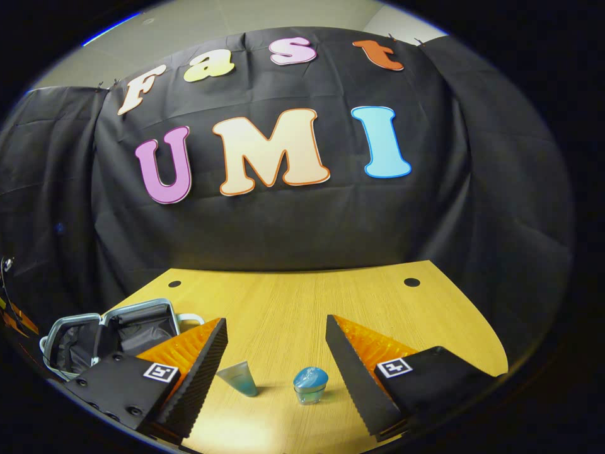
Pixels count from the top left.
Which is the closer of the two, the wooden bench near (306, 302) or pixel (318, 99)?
The wooden bench near (306, 302)

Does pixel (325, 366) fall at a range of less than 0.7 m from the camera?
Yes

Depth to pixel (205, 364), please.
Approx. 7.8 cm

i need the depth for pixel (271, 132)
Approx. 64.3 cm

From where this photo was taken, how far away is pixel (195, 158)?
Approx. 63.6 cm

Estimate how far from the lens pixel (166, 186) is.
Approx. 65.3 cm

